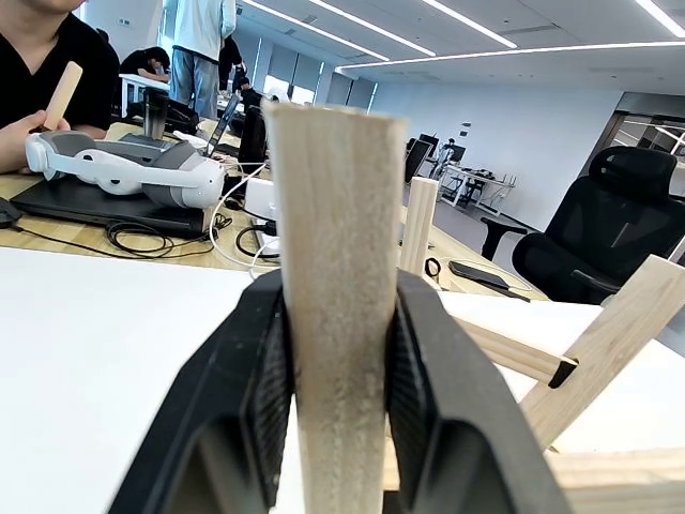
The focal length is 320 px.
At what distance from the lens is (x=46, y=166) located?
523mm

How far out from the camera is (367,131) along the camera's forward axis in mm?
60

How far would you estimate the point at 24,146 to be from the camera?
0.551 meters

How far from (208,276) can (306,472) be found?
420 mm

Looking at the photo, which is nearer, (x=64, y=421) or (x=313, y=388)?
(x=313, y=388)

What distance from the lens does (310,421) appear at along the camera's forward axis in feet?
0.267

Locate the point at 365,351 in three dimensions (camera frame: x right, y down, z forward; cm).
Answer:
(0.6, 1.9, 7.2)

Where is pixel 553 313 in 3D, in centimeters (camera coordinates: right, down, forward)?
(48.9, 10.9, 74.6)

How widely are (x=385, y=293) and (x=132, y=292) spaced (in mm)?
410

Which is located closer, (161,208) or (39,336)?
(39,336)

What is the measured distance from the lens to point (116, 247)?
0.466 m

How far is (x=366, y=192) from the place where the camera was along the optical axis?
0.063 meters

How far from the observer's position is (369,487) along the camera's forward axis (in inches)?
3.56

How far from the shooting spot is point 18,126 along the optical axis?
550mm

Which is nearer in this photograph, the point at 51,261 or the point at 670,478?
the point at 670,478

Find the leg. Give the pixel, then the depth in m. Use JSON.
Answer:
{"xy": [337, 322], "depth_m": 0.070}

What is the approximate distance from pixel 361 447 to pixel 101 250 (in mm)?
503

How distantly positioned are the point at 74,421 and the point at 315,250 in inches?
11.22
